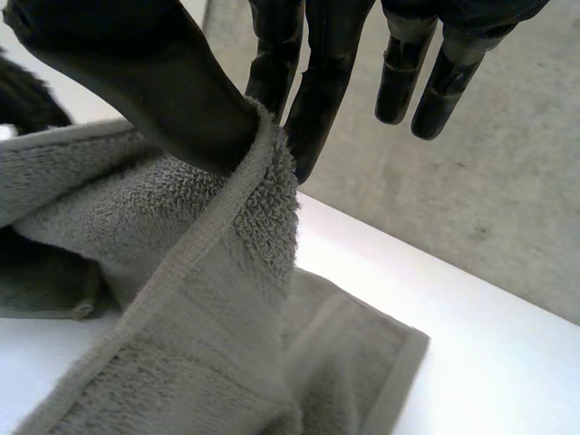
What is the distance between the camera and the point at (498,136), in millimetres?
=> It's about 572 mm away.
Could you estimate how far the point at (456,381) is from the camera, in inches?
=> Approximately 16.1 in.
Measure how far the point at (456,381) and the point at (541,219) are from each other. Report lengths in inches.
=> Best guess: 12.1 in.
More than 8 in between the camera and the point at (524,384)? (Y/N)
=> Y
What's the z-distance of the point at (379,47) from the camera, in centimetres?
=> That's 66.8 cm.
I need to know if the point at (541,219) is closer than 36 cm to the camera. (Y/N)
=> N
